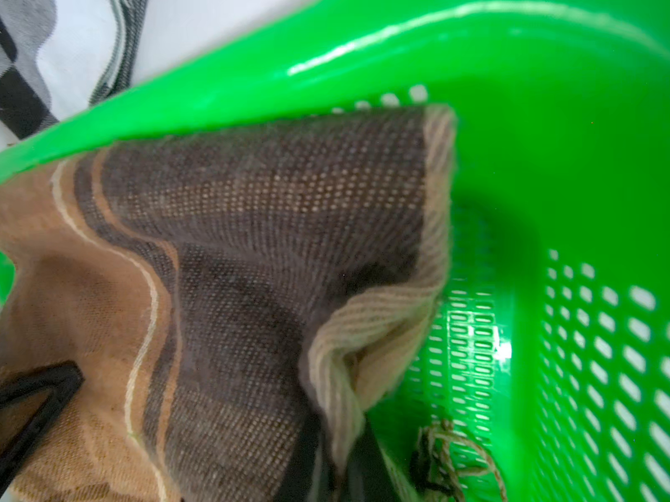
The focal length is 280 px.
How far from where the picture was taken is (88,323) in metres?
0.155

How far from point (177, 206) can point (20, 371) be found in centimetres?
18.4

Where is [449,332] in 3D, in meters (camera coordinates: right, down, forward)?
(0.063, 0.042, 0.158)

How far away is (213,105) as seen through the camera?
0.085 m

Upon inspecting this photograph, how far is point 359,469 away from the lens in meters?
0.066

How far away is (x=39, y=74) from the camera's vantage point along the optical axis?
0.803 ft

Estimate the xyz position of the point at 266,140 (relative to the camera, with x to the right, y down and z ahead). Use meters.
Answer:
(-0.020, -0.029, 0.080)

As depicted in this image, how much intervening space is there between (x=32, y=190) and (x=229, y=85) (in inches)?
4.22

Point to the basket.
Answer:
(577, 174)

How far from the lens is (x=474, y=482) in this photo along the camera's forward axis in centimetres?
16.9

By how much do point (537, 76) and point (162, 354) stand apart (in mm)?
167

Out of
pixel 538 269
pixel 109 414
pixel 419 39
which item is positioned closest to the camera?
pixel 419 39

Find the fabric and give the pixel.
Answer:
(251, 260)

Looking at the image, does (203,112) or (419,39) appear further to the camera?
(203,112)

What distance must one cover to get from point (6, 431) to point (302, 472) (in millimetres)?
204

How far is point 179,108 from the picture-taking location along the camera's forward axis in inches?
3.43

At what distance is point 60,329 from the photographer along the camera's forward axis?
0.540 ft

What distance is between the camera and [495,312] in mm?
148

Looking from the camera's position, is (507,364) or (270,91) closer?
(270,91)
